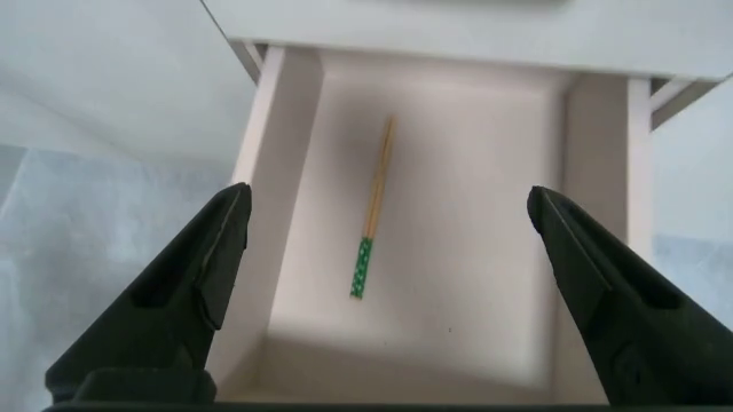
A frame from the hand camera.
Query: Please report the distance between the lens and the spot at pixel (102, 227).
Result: Close to 84 centimetres.
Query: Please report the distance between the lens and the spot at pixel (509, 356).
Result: Close to 38 centimetres.
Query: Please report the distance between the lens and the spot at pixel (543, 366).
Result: Close to 37 centimetres.
